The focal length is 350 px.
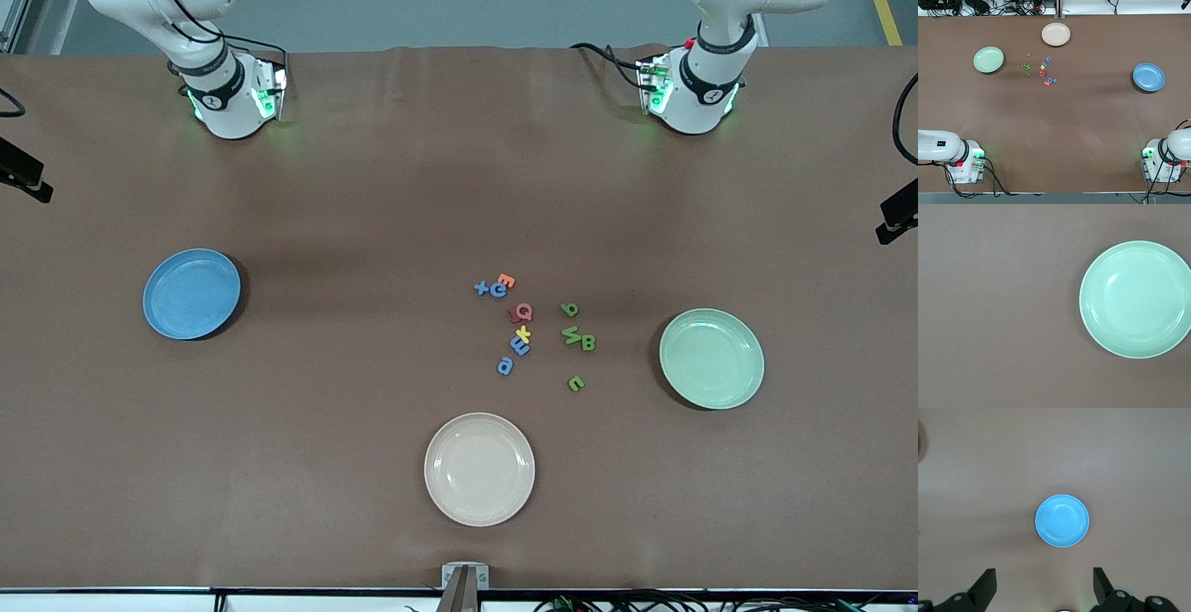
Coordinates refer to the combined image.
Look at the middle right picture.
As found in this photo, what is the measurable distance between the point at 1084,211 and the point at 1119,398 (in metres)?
0.337

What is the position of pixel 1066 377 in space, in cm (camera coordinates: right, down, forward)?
(2.2, 12.9, 63.8)

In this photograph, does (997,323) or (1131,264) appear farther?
(997,323)

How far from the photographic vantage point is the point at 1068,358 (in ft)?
2.079

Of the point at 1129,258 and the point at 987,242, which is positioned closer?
the point at 1129,258

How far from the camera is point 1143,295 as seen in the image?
0.596m

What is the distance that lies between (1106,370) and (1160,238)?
25.0 cm

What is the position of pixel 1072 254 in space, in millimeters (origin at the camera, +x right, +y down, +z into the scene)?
(32, -90, 615)

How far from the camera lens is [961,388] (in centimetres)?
67.1

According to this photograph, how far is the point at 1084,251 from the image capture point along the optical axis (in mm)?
611

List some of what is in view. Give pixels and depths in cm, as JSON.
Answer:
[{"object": "pale green plate", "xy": [1137, 299], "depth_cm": 59.9}]

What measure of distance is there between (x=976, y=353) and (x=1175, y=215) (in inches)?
16.89

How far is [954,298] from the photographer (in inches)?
25.82

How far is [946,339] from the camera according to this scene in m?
0.666

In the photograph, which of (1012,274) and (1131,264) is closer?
(1131,264)

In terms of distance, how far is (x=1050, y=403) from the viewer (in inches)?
25.51

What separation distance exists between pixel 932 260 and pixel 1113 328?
13.42 inches

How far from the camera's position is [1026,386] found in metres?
0.651
